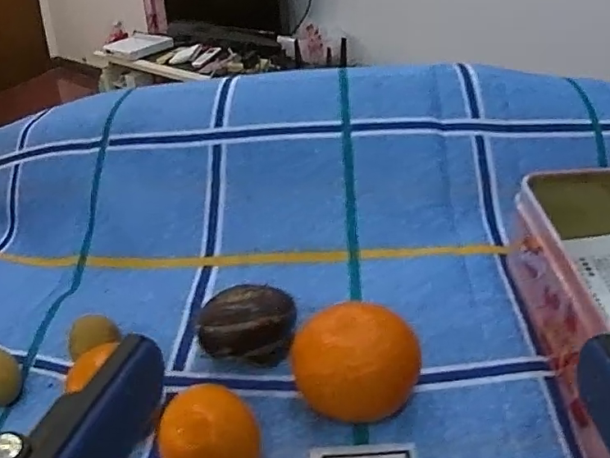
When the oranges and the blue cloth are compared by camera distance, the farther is the blue cloth.
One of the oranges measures 47 mm across.
